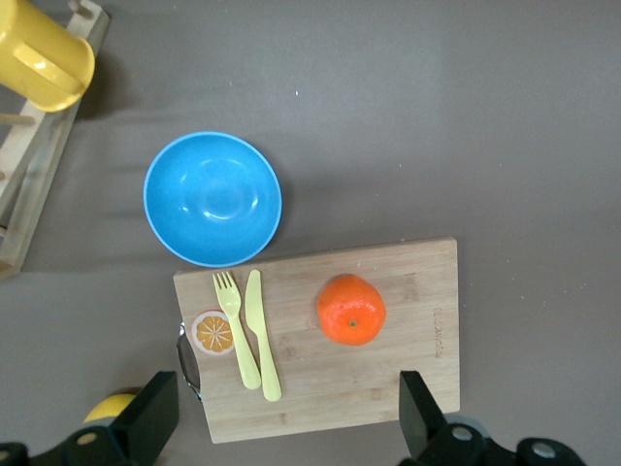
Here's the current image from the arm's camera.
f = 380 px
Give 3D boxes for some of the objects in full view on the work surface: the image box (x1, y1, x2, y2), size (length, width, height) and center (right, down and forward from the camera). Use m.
blue bowl: [144, 132, 282, 268], [0.132, 0.130, 0.052], [-0.097, -0.036, 0.396] m

